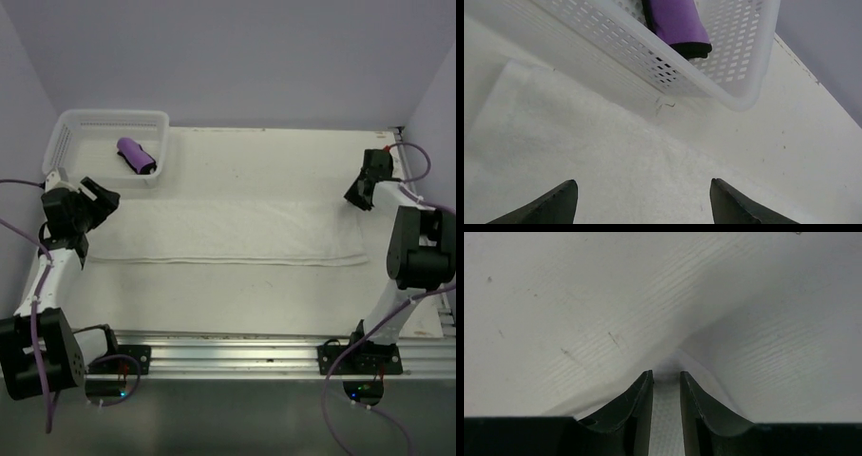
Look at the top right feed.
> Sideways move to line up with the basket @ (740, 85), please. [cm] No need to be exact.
right: 9 cm
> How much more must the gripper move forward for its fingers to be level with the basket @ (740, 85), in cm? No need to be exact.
15 cm
